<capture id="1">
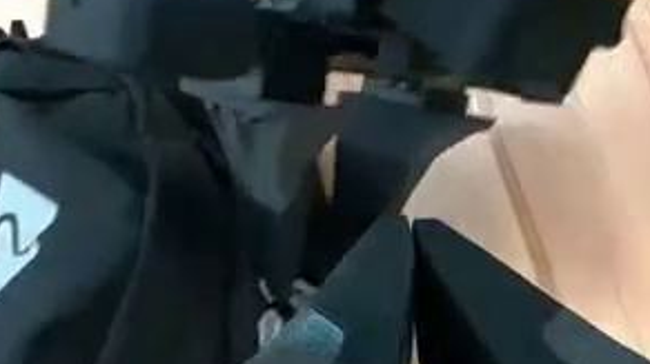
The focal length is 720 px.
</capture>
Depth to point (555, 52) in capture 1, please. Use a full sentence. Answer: Along the camera's viewing axis, point (555, 52) in capture 1 is 194mm out.
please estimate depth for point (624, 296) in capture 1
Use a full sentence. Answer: Relative to the camera, point (624, 296) in capture 1 sits at a depth of 277mm.
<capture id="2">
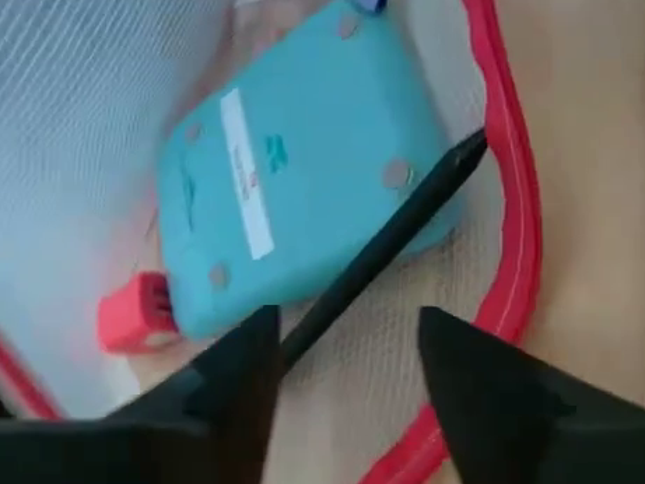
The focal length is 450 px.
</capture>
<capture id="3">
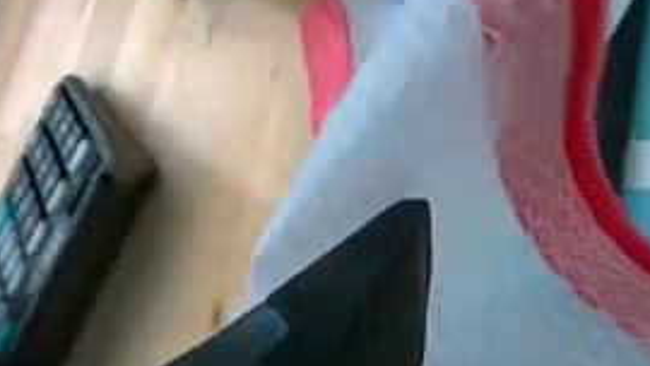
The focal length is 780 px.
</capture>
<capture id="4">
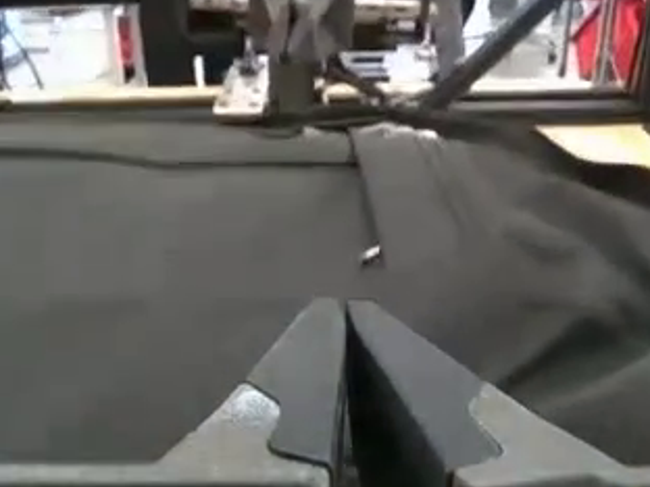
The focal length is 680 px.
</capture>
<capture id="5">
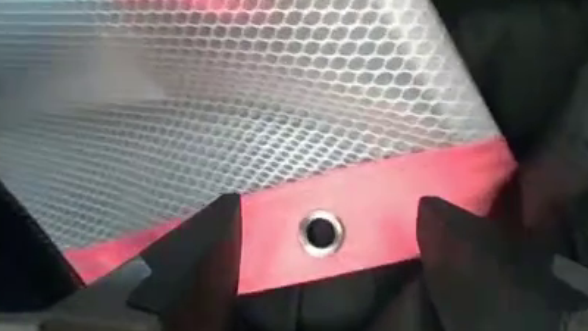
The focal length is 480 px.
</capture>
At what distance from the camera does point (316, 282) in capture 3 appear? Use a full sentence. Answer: The camera is separated from point (316, 282) in capture 3 by 81mm.
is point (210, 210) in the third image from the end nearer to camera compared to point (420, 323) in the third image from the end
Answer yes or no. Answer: no
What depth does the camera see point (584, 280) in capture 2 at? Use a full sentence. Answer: From where the picture was taken, point (584, 280) in capture 2 is about 139mm away.
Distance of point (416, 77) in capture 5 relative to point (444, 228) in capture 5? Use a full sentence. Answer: Point (416, 77) in capture 5 lies at a distance from point (444, 228) in capture 5 of about 39mm.
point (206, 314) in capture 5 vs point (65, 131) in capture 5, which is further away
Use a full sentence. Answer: Of point (206, 314) in capture 5 and point (65, 131) in capture 5, the camera is farther from point (65, 131) in capture 5.
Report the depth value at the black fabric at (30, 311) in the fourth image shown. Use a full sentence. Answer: Relative to the camera, the black fabric at (30, 311) in the fourth image shown sits at a depth of 180mm.
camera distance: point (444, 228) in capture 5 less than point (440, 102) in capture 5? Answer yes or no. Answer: yes
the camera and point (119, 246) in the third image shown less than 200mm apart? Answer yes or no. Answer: no
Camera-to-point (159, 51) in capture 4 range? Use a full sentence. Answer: The camera sees point (159, 51) in capture 4 at a depth of 1018mm.
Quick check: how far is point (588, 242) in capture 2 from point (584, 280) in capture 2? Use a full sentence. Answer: The estimated distance from point (584, 280) in capture 2 to point (588, 242) in capture 2 is 12mm.
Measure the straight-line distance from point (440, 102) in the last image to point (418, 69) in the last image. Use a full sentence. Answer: Measured point to point, point (440, 102) in the last image and point (418, 69) in the last image are 10mm apart.
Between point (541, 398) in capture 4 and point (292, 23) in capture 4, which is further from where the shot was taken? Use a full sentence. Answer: Of the two, point (292, 23) in capture 4 and point (541, 398) in capture 4, the farther is point (292, 23) in capture 4.
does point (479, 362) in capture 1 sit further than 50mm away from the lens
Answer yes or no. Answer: yes
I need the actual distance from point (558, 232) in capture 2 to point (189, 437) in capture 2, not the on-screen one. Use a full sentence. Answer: The distance separating point (558, 232) in capture 2 and point (189, 437) in capture 2 is roughly 135mm.
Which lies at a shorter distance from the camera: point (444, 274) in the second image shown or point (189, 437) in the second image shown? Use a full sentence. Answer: Looking at point (444, 274) in the second image shown and point (189, 437) in the second image shown, what sits nearer the lens is point (189, 437) in the second image shown.
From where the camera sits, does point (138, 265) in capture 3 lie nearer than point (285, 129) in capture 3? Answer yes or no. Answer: no
